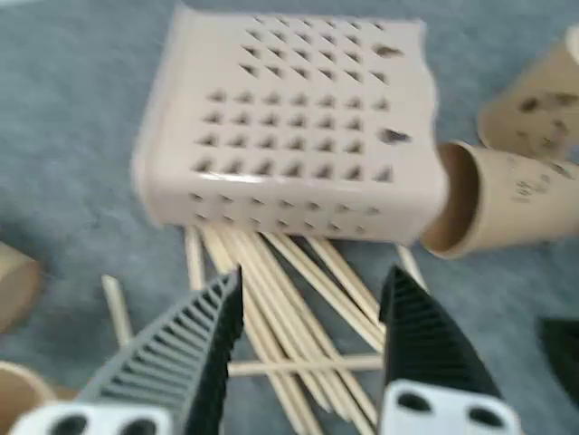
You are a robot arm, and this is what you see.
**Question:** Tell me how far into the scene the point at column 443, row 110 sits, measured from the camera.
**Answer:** 0.333 m

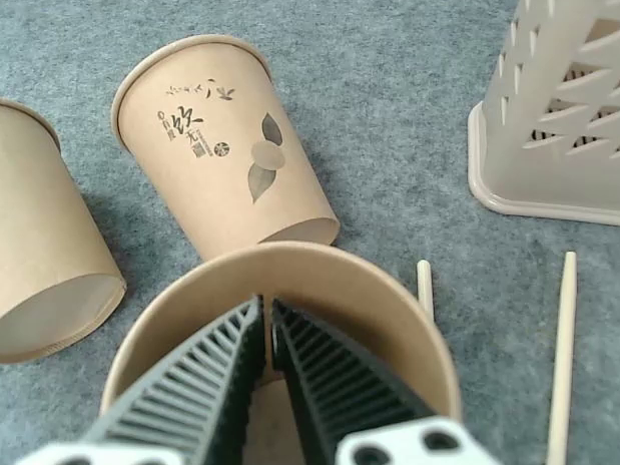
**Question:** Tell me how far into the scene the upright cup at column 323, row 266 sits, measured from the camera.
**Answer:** 0.114 m

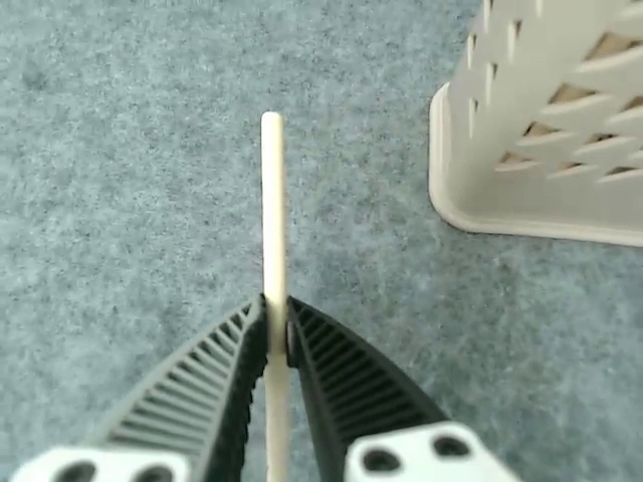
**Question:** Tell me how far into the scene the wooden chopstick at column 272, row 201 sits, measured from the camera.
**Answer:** 0.122 m

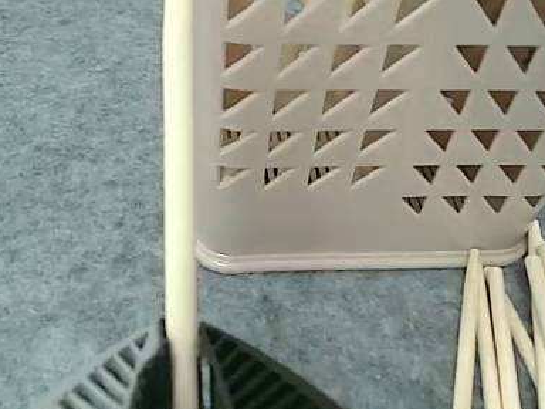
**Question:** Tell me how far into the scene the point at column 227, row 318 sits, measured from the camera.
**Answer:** 0.235 m

